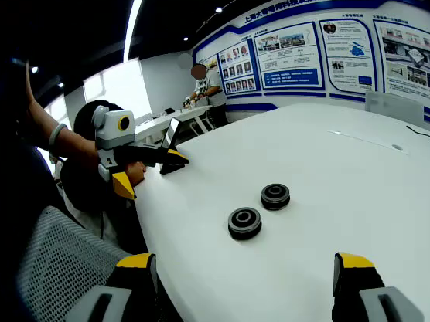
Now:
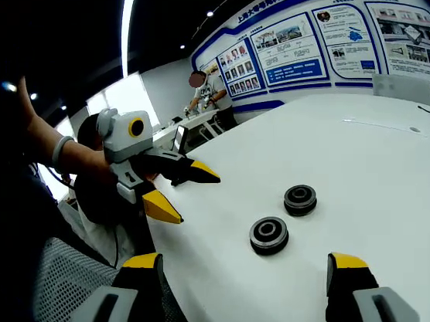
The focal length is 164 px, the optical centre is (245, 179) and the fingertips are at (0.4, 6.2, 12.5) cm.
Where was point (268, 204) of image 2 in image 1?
[247, 197]
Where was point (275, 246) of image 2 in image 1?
[249, 232]
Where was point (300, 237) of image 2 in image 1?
[273, 227]
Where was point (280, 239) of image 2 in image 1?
[253, 226]
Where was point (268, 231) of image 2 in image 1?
[244, 218]
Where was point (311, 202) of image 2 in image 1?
[284, 199]
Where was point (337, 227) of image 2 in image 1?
[306, 222]
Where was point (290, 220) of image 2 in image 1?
[264, 212]
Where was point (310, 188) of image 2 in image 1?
[285, 187]
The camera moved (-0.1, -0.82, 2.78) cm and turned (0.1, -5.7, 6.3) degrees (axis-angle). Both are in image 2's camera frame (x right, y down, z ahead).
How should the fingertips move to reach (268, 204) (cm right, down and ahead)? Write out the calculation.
Same point in image 1: (247, 197)
Lens distortion: small
Corrected for the turn = (247, 197) rotated by (-0.1, 5.7, -6.3) degrees = (265, 196)
Disparity in y = 196 − 204 = -8 px, too small to triangulate
Depth by eye ≈ 23.2 cm
Right of the camera ≈ 3.4 cm
Down from the camera ≈ 3.6 cm
Offset = (right, down, depth) − fingertips = (3.4, 3.6, 23.2) − (0.4, 6.2, 12.5) = (3.0, -2.6, 10.7) cm
Would closing now pinch that exact spot? no
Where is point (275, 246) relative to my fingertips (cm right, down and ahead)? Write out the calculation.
Same point in image 1: (249, 232)
Lens distortion: too large to triangulate
Depth by eye ≈ 15.4 cm
Right of the camera ≈ 3.1 cm
Down from the camera ≈ 6.8 cm
Offset = (right, down, depth) − fingertips = (3.1, 6.8, 15.4) − (0.4, 6.2, 12.5) = (2.7, 0.6, 2.9) cm
Would closing now pinch that exact spot? no
